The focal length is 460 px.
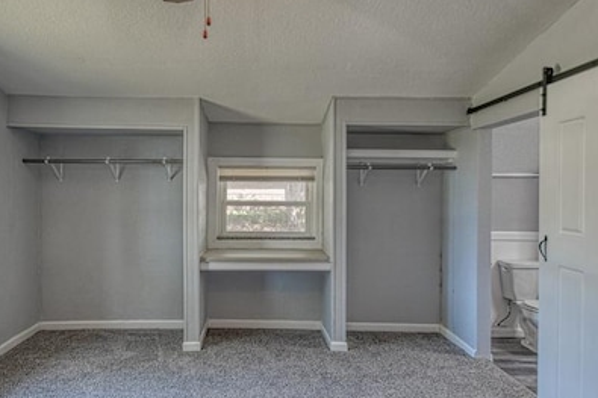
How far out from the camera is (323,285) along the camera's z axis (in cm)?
435

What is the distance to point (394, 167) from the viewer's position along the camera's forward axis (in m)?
4.25

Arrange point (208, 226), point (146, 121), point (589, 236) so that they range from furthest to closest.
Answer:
point (208, 226)
point (146, 121)
point (589, 236)

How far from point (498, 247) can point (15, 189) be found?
4387 millimetres

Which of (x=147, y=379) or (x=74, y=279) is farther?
(x=74, y=279)

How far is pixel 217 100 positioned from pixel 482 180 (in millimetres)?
2211

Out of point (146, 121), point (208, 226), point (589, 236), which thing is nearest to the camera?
point (589, 236)

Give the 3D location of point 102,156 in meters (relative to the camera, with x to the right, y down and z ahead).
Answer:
(-1.86, -0.40, 4.17)

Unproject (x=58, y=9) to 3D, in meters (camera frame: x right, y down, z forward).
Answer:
(-1.36, -1.07, 2.44)

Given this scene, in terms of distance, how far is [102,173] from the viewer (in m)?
4.18

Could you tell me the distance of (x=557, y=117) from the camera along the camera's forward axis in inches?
105

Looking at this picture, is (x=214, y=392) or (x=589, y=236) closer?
(x=589, y=236)

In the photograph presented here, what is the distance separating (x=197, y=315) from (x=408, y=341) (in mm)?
1848

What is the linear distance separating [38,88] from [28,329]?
6.97 feet

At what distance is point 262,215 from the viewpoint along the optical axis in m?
4.47

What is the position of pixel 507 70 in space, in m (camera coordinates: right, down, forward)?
(1.41, -0.89, 3.25)

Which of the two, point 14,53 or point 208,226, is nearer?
point 14,53

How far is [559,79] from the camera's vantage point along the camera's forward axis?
2641 millimetres

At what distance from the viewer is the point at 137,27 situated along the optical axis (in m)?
2.68

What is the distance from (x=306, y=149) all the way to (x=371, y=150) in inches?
25.1

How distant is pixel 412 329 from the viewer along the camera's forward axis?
14.7 feet

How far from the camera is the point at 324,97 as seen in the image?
3.75m

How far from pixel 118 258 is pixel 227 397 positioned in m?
1.91
